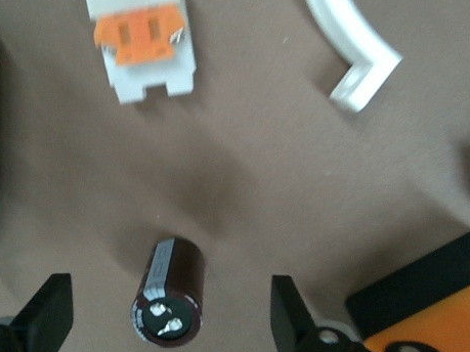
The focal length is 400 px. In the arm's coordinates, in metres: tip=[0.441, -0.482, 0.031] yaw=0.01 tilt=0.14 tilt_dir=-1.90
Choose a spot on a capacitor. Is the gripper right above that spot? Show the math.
Capacitor: at (168, 291)
Going straight down, the gripper lands at: (170, 303)
Error right in the image ≈ 0.000 m
Error up in the image ≈ 0.008 m
Image right, in the arm's axes = (cos(yaw), sin(yaw)) = (cos(0.01), sin(0.01)) = (1.000, 0.010)
Image up, in the arm's axes = (-sin(yaw), cos(yaw)) = (-0.010, 1.000)
Move = error right × image right + error up × image up = 0.000 × (1.000, 0.010) + 0.008 × (-0.010, 1.000) = (0.000, 0.008) m
Goal = tip + move = (0.441, -0.482) + (0.000, 0.008) = (0.441, -0.474) m
Length of the move = √(0.000² + 0.008²) = 0.008 m
Lined up (within 0.02 m)? 0.008 < 0.02, so yes
